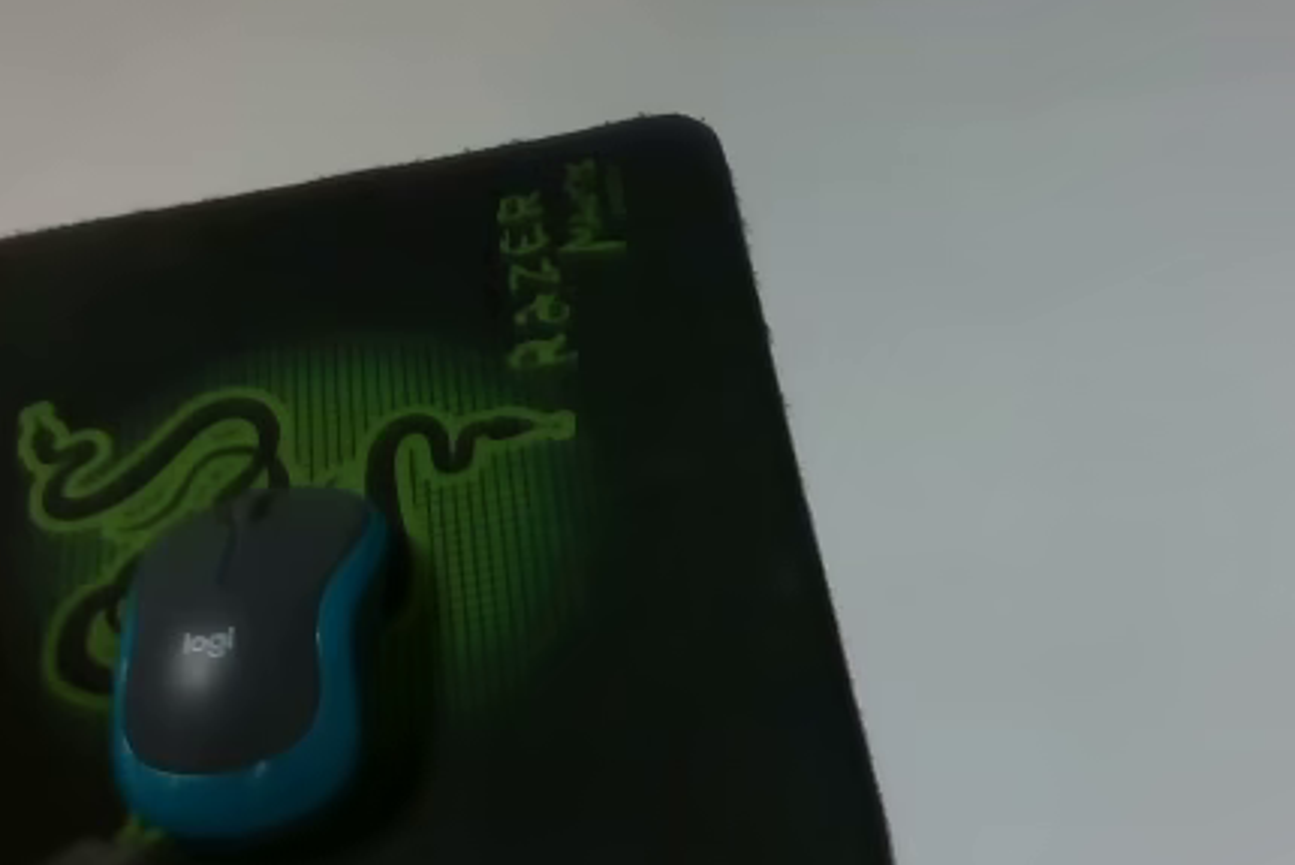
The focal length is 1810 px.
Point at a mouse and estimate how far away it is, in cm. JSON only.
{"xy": [254, 607], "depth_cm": 40.2}
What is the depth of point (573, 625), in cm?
43.5
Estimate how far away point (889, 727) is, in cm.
41.1
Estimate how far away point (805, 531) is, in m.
0.446
